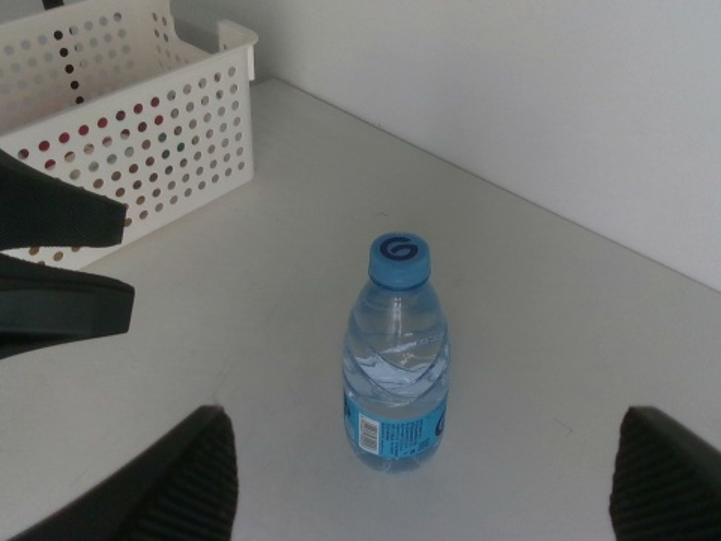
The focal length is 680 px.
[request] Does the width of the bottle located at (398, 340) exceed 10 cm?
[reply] No
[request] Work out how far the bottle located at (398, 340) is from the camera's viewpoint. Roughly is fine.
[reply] 37 cm
